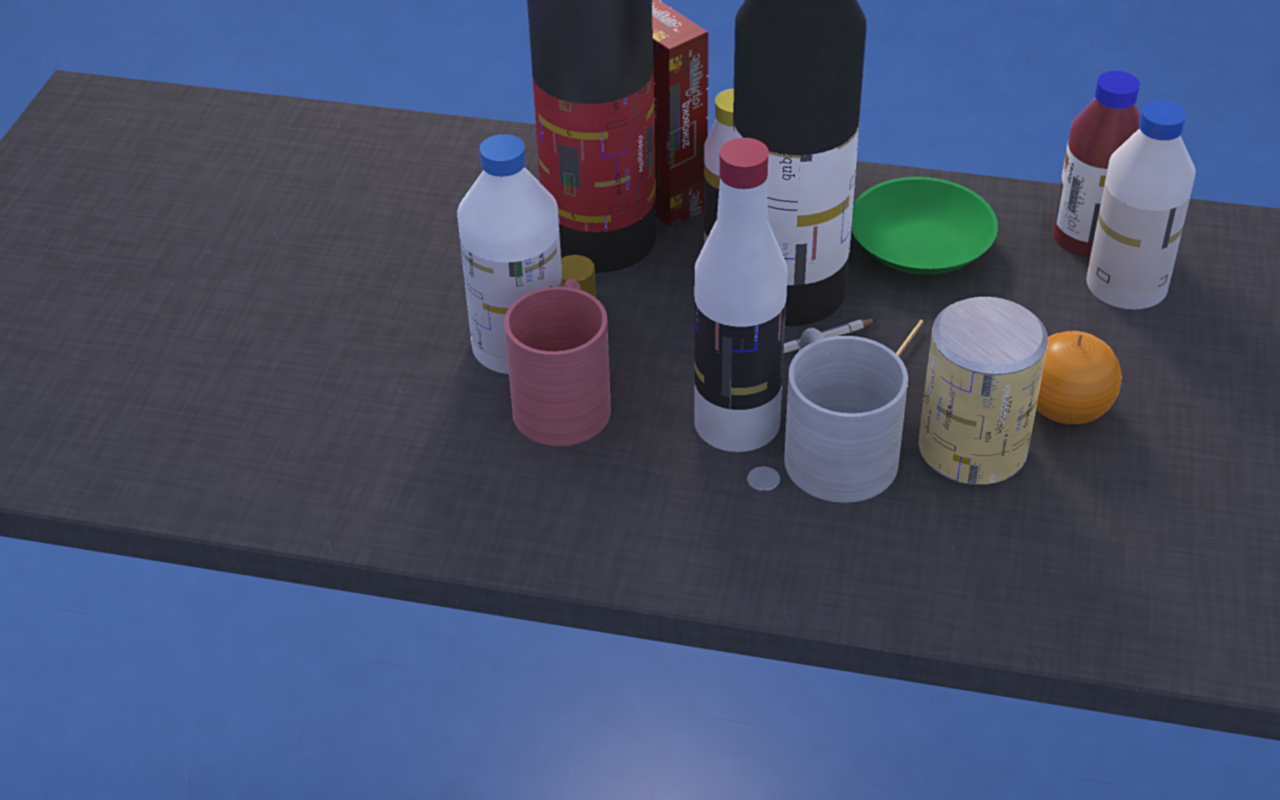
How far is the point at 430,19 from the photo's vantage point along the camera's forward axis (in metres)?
2.794

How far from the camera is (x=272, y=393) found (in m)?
1.310

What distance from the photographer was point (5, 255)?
1.429 meters

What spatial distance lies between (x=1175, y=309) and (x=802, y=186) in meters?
0.311

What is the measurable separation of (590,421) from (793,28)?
298 mm

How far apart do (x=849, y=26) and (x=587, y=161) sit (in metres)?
0.230

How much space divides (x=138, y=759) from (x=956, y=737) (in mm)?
814

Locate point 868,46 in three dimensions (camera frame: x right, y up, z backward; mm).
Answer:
(339, 525, -2718)

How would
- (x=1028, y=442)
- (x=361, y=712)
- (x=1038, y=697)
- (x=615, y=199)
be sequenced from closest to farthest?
(x=1038, y=697) < (x=1028, y=442) < (x=615, y=199) < (x=361, y=712)

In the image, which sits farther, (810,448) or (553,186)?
(553,186)

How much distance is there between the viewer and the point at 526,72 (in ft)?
8.809

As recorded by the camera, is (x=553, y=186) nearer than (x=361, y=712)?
Yes

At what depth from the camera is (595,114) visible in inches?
51.17

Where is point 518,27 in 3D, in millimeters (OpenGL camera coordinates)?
(-184, 564, -2773)

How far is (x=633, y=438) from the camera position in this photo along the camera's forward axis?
4.169 ft

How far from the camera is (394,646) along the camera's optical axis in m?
1.917

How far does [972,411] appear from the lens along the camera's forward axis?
1.182m

